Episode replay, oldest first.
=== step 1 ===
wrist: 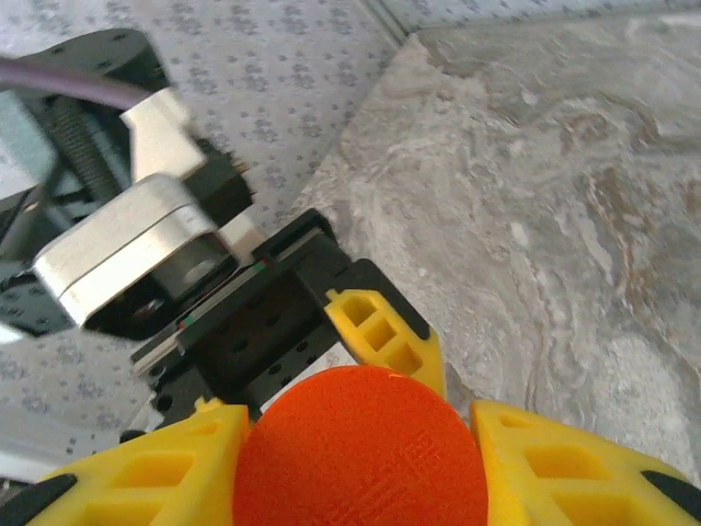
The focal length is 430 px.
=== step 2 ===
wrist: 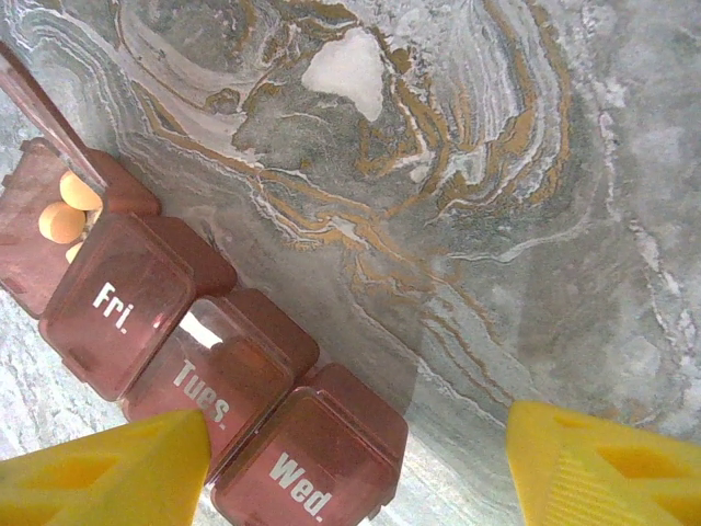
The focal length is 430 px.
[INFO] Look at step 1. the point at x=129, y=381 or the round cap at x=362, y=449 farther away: point at x=129, y=381
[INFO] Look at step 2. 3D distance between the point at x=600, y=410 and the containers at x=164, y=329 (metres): 0.10
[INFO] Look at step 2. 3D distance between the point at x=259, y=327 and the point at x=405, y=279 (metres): 0.04
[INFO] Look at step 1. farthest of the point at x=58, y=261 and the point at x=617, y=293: point at x=617, y=293
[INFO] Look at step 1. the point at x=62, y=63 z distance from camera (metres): 0.17
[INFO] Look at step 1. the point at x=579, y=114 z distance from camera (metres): 0.43
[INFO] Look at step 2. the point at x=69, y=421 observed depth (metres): 0.13
